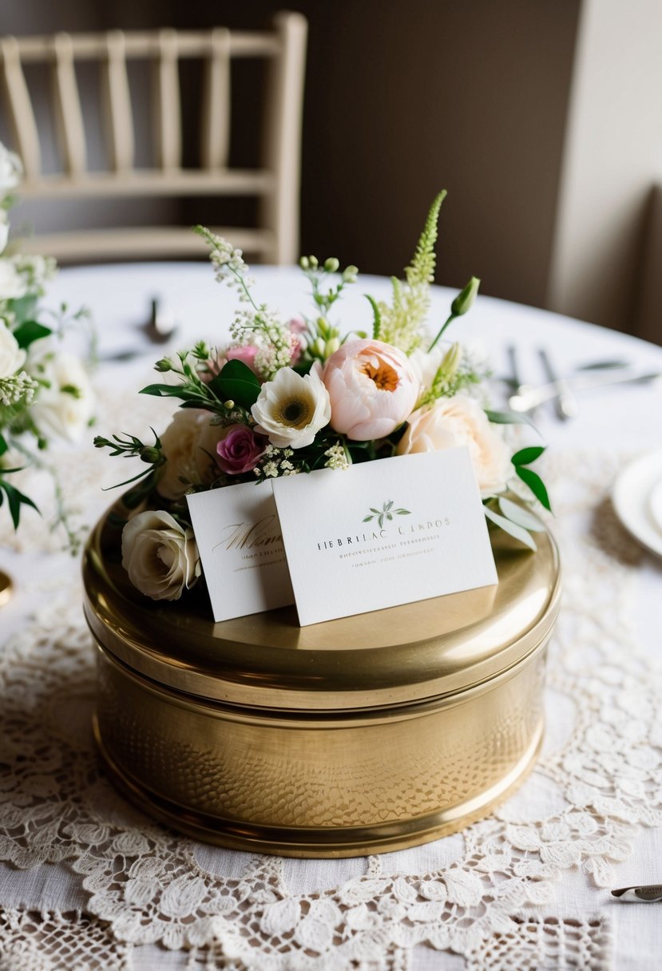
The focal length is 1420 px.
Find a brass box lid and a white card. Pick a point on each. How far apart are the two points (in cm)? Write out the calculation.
Brass box lid: pixel (324, 647), depth: about 68.4 cm
White card: pixel (383, 533), depth: about 72.1 cm
Offset across the image: about 6.2 cm
Depth offset = 72.1 - 68.4 = 3.7 cm
Distance = sqrt(offset across the image^2 + depth offset^2) = sqrt(6.2^2 + 3.7^2) = 7.2 cm
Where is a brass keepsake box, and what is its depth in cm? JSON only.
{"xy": [320, 710], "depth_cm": 67.3}
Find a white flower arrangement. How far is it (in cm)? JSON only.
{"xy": [315, 410], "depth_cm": 68.2}
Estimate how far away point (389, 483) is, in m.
0.724
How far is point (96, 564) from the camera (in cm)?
75.1
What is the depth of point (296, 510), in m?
0.705
